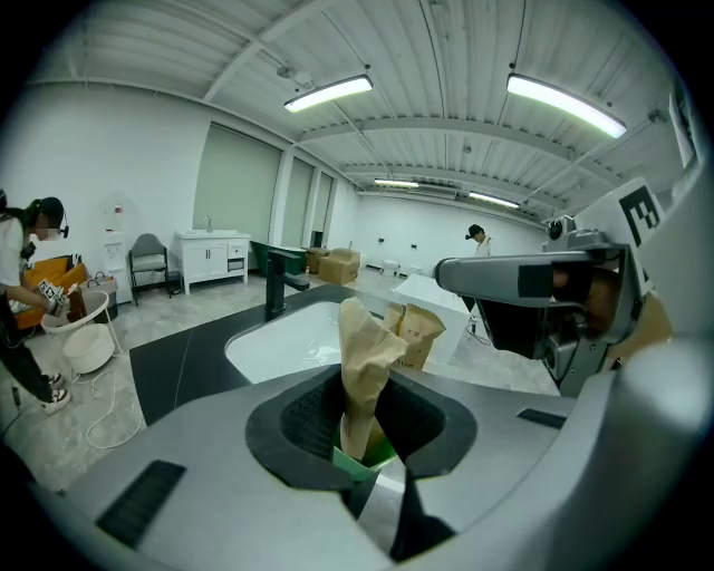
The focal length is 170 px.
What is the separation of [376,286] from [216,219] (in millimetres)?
3549

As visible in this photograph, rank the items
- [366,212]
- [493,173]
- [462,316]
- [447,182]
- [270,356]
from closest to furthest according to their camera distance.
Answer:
[270,356]
[462,316]
[493,173]
[447,182]
[366,212]

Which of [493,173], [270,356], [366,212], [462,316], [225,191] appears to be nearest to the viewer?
[270,356]

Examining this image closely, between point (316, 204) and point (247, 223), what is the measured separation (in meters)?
2.044

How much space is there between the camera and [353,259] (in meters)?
3.802

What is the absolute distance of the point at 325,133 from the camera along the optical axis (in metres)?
2.586

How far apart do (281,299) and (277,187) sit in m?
3.762

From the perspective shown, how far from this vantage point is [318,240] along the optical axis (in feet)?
15.758

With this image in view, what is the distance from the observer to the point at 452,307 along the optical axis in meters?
1.540

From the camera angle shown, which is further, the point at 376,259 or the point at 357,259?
the point at 376,259

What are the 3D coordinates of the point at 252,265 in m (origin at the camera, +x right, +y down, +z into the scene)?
(-2.094, -0.371, 3.045)

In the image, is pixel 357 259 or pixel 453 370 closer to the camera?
pixel 453 370

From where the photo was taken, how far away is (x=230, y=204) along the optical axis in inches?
96.75

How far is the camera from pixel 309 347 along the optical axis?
0.495 metres

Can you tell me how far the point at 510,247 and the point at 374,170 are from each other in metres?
4.505

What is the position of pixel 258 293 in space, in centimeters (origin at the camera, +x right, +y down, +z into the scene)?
(-153.7, 14.5, 239.1)

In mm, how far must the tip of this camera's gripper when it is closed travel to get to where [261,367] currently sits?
341

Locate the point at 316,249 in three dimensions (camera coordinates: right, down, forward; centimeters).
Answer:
(-100.0, -85.4, 396.3)

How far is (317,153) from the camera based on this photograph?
3.410m

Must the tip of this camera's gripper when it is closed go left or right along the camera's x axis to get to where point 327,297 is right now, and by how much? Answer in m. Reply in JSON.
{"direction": "left", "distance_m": 0.139}

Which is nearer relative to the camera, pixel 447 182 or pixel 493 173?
pixel 493 173

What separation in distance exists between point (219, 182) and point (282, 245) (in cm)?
198.0

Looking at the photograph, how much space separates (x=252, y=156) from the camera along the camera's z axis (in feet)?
8.066

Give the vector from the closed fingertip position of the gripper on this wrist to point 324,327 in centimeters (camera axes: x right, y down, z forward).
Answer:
(-13.2, 10.5, 49.8)

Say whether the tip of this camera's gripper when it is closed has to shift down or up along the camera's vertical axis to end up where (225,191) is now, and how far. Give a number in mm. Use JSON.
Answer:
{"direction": "up", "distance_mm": 1691}

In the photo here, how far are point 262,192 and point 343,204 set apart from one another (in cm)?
248.8

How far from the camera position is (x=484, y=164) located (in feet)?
8.107
